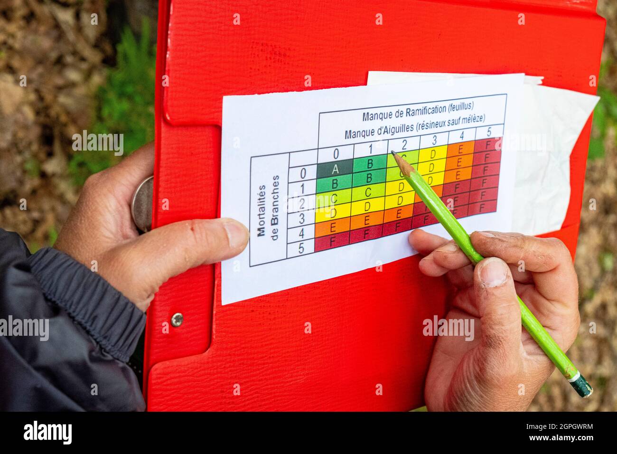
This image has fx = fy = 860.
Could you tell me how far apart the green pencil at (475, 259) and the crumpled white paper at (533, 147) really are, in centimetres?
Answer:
10.0 cm
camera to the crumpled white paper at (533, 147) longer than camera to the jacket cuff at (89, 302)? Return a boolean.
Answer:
true
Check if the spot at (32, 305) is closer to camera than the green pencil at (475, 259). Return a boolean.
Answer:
true
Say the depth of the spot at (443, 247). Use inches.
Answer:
18.9 in
